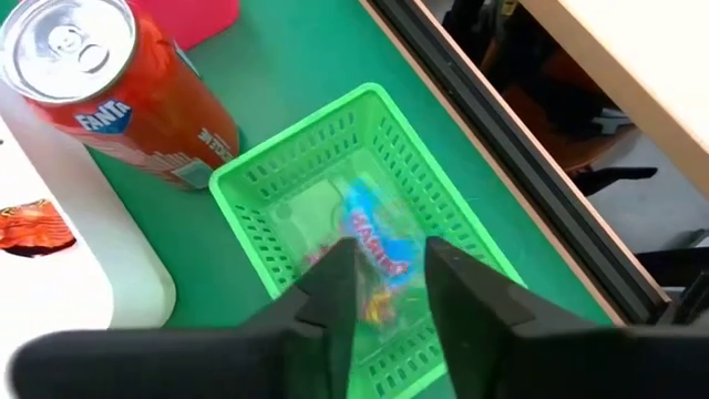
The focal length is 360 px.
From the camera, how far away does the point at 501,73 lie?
2.296ft

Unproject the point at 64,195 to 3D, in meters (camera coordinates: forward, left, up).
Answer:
(0.178, 0.144, 0.002)

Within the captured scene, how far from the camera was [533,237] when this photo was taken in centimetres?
24.9

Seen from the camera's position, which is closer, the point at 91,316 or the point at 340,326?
the point at 340,326

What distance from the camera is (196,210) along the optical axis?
9.93 inches

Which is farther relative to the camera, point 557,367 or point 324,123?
point 324,123

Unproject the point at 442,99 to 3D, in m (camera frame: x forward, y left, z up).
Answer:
(0.271, -0.068, 0.076)

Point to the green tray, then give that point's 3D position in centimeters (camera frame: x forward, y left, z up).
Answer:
(255, 176), at (21.5, 5.8, 1.4)

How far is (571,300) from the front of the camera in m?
0.239

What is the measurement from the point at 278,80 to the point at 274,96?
0.047ft

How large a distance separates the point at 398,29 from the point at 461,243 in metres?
0.178

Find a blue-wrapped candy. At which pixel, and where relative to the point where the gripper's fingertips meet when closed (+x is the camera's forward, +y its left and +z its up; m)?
[371, 239], offset (0.127, -0.002, -0.008)

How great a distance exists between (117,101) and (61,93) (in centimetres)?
1.9

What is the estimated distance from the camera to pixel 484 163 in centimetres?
26.2

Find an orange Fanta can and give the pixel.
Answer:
(100, 77)

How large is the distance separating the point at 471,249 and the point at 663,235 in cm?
118.9

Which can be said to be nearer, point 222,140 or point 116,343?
point 116,343

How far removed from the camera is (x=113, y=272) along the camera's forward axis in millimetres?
170

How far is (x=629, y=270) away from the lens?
22.8cm

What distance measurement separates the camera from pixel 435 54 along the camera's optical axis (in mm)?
268
